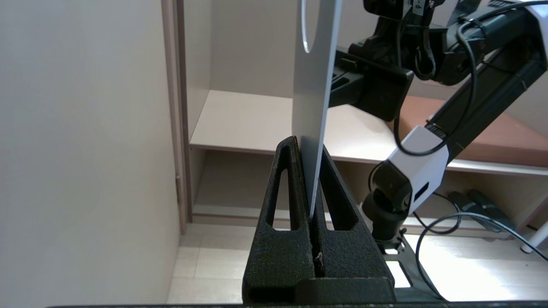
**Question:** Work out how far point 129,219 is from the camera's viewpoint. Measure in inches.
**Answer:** about 22.0 in

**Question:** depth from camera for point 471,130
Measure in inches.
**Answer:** about 16.3 in

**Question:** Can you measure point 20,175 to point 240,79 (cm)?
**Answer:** about 100.9 cm

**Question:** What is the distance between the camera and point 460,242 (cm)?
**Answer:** about 124.7 cm

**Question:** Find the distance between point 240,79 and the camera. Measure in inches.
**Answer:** about 47.8 in

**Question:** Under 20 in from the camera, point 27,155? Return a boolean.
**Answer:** true

